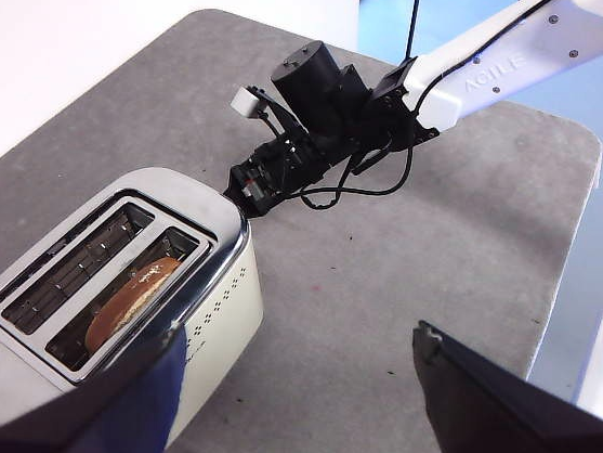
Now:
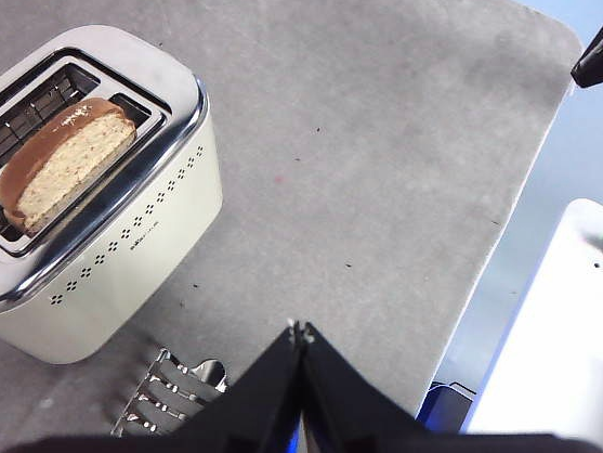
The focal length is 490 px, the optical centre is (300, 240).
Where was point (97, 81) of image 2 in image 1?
[152, 217]
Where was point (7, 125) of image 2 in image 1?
[72, 259]
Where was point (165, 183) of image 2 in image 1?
[211, 305]
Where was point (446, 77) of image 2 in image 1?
[470, 181]
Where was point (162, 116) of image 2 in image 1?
[209, 244]
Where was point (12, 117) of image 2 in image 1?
[76, 252]
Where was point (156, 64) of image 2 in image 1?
[202, 198]
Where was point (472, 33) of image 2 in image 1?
[490, 139]
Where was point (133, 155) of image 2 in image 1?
[184, 282]
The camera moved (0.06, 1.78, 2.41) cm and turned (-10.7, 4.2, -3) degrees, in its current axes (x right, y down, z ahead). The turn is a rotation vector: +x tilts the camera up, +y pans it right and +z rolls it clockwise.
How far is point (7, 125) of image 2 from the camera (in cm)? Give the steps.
In image 1: (72, 259)
Lens distortion: small
Corrected for the turn = (72, 259) rotated by (10.7, -4.2, 3) degrees = (25, 152)
Parallax in y = 152 − 125 = 27 px
Pixels from centre = 152 − 240 = -88 px
Depth = (focal length × move down − pixels from centre × move ahead) ÷ parallax = (490 × 1.78 − (-88) × 2.41) ÷ 27 = (872.2 − (-212.08)) ÷ 27 = 1084.28 ÷ 27 = 40.2 cm
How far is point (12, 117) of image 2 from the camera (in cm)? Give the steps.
In image 1: (76, 252)
Lens distortion: small
Corrected for the turn = (76, 252) rotated by (10.7, -4.2, 3) degrees = (29, 145)
Parallax in y = 145 − 117 = 28 px
Pixels from centre = 145 − 240 = -95 px
Depth = (focal length × move down − pixels from centre × move ahead) ÷ parallax = (490 × 1.78 − (-95) × 2.41) ÷ 28 = (872.2 − (-228.95)) ÷ 28 = 1101.15 ÷ 28 = 39.3 cm
